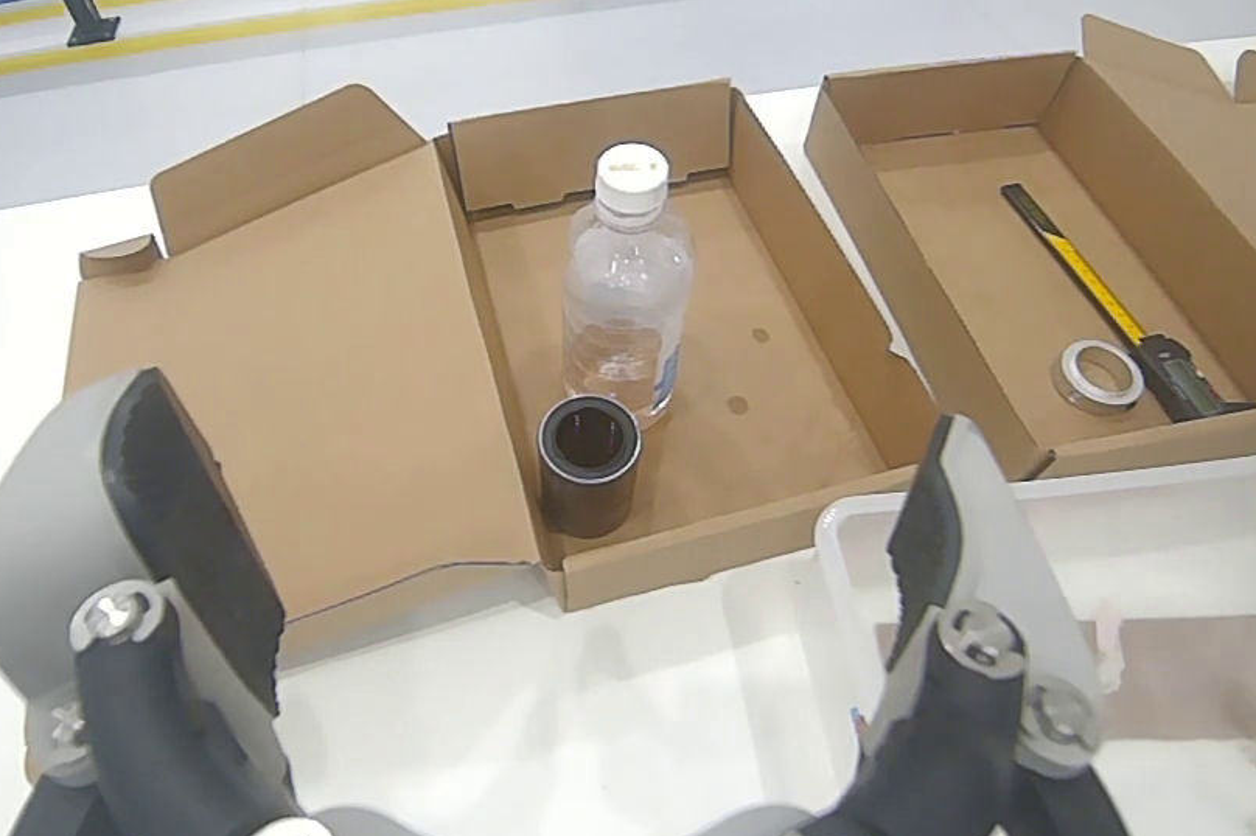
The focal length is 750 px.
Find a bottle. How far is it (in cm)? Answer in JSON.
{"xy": [631, 260], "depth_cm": 33.2}
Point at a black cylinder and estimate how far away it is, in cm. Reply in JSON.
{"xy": [591, 442], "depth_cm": 38.3}
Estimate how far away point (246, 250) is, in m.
0.498
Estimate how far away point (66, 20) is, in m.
2.204
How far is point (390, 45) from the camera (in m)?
2.131
